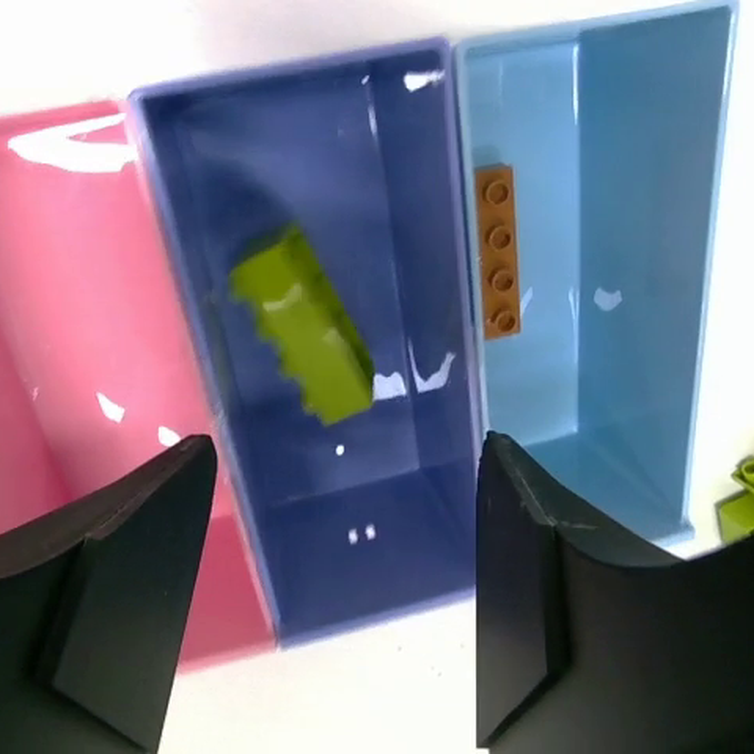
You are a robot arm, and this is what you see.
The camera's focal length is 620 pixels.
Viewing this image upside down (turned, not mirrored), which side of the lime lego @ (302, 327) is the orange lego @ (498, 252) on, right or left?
left
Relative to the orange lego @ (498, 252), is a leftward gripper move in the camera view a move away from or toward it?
away from
